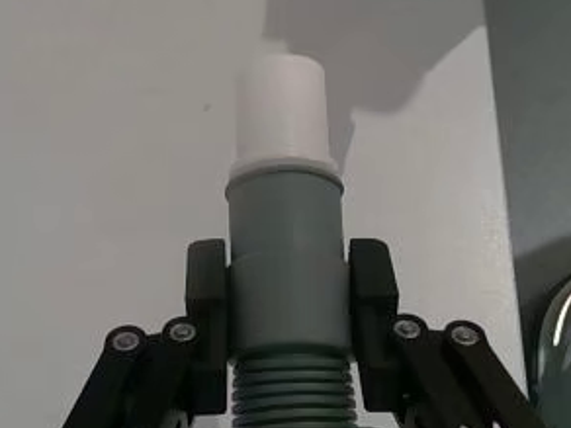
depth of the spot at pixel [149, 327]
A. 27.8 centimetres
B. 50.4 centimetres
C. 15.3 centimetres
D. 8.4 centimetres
A. 27.8 centimetres
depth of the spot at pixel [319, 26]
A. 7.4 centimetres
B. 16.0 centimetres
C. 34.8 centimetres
C. 34.8 centimetres
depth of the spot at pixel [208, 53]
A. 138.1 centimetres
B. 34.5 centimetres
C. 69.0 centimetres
B. 34.5 centimetres
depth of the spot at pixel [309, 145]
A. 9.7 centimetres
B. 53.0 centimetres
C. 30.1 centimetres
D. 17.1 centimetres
D. 17.1 centimetres
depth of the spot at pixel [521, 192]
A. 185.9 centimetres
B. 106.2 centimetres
B. 106.2 centimetres
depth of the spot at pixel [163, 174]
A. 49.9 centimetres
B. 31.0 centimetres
B. 31.0 centimetres
